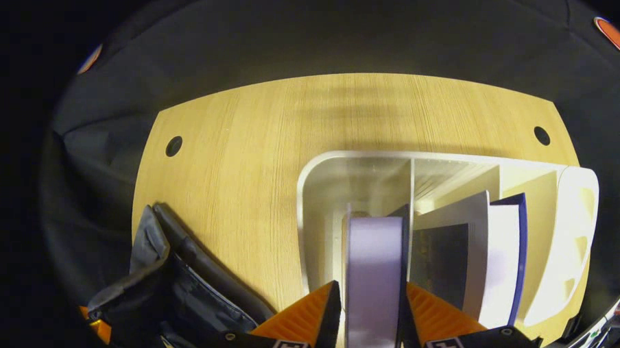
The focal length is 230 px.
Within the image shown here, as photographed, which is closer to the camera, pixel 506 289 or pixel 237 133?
pixel 506 289

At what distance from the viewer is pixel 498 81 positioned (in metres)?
0.299

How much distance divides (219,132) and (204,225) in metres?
0.206

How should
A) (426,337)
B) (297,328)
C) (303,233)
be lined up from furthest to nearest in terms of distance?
(303,233) > (297,328) > (426,337)

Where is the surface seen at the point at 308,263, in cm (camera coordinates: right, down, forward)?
(-0.4, 8.4, 17.1)

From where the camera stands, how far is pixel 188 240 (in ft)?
1.122

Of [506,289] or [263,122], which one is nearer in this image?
[506,289]

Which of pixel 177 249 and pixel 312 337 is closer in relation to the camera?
pixel 312 337

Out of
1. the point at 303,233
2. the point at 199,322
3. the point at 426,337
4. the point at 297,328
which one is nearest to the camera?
the point at 426,337

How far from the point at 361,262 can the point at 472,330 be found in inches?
2.93

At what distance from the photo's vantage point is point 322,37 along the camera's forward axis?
0.291 metres

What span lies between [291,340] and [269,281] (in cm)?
26.8

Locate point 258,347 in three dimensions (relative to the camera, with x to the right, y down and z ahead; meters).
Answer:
(-0.027, 0.075, 0.060)

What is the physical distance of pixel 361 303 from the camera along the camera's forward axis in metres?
0.103

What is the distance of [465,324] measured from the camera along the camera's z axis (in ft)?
0.194

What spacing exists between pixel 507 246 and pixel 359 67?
408 millimetres

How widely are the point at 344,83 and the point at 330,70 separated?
46 mm

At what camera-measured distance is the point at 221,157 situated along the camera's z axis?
402mm

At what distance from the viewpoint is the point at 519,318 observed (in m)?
0.101

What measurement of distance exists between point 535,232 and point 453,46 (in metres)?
0.340

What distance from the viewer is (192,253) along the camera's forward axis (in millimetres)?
328

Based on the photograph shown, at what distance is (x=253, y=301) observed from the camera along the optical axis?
291 millimetres

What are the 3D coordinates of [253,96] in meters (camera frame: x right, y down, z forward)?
(-0.127, -0.186, 0.433)
